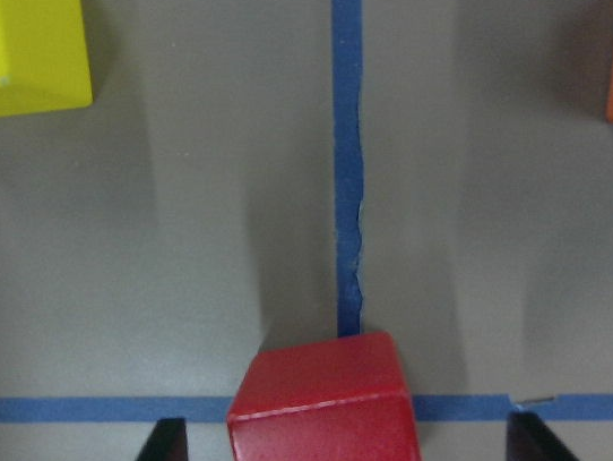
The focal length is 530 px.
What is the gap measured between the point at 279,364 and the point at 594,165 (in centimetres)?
12.1

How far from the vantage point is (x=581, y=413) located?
18.2cm

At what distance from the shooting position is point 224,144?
17.9 cm

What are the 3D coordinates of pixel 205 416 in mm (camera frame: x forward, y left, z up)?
(191, 37, -68)

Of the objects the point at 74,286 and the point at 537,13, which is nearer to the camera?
the point at 537,13

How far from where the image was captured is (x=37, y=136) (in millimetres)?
183

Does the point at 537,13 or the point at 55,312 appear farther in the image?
the point at 55,312

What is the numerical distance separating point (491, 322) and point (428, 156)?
6.0 centimetres

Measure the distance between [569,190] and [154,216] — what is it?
140mm

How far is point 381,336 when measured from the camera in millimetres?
177

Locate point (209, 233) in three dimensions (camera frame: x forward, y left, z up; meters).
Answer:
(0.183, 0.034, -0.001)

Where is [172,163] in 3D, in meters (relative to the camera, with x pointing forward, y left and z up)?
(0.181, 0.046, 0.023)

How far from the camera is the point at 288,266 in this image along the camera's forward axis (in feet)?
0.599

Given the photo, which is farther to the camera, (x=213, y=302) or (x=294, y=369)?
(x=213, y=302)

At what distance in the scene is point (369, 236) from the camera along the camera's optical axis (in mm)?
179

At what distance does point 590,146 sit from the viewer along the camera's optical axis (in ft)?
0.561

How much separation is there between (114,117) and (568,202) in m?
0.155

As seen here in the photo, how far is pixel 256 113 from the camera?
0.177m

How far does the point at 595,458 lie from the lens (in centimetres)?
18.3

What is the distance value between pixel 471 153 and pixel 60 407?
17.3cm

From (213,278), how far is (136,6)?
0.094 m
